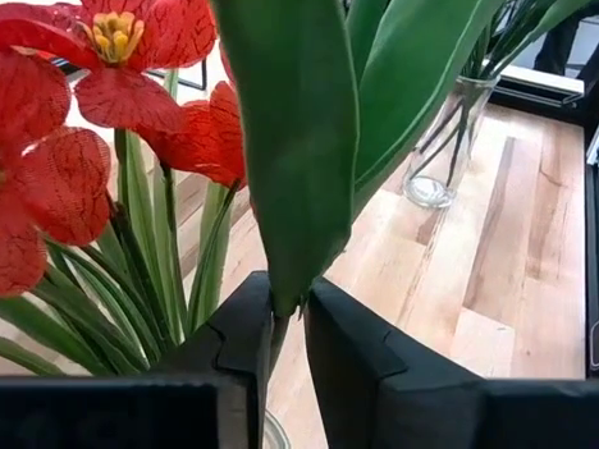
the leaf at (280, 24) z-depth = 6.6 cm
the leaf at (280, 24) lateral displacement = left by 0.6 cm
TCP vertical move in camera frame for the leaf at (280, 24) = up
